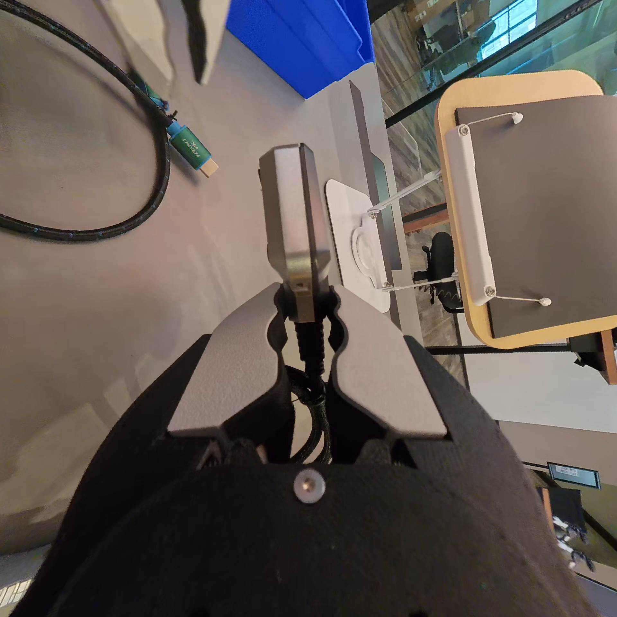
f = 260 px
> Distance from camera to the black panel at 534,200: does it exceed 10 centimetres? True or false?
true
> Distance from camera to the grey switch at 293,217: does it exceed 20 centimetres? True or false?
false
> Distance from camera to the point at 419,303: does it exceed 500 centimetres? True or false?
false
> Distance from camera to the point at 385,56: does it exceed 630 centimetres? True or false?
false
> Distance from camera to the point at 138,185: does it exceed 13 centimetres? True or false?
true
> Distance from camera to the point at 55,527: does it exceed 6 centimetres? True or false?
true
